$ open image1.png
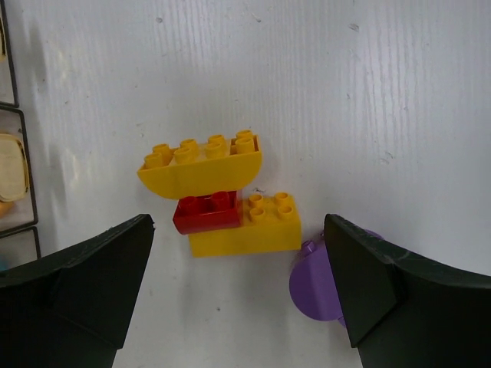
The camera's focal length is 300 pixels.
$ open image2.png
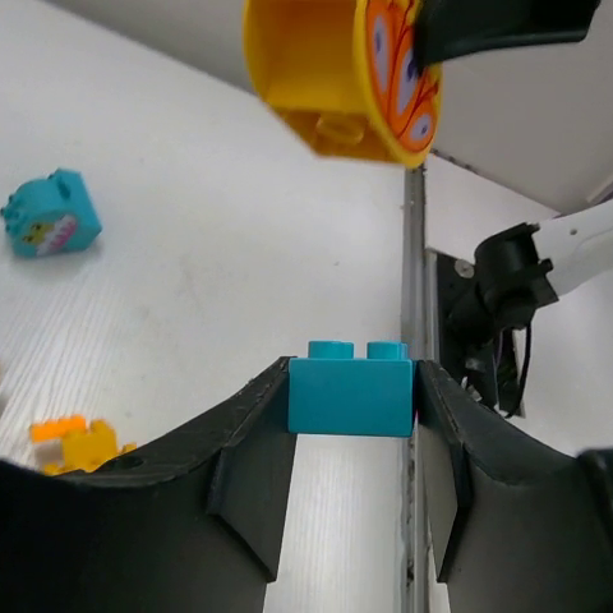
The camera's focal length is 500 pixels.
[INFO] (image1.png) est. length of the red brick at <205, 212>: 3.3 cm
